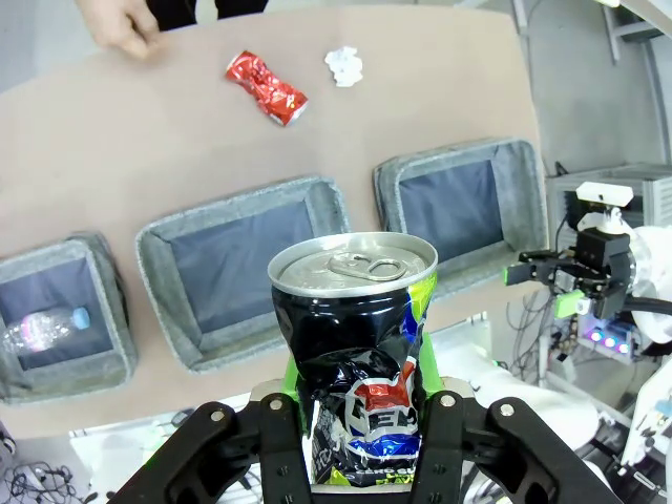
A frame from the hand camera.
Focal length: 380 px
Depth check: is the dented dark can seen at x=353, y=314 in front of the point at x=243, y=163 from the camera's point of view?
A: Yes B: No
A: Yes
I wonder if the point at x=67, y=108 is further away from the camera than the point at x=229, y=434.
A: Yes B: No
A: Yes
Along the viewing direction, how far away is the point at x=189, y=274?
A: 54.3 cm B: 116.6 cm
A: 54.3 cm
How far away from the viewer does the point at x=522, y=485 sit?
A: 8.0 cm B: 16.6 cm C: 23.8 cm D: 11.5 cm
A: 8.0 cm
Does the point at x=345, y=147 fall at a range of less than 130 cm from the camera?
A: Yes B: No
A: Yes
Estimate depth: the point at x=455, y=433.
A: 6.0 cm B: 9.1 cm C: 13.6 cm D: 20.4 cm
B: 9.1 cm
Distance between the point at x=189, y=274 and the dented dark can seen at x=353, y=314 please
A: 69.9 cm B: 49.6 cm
B: 49.6 cm
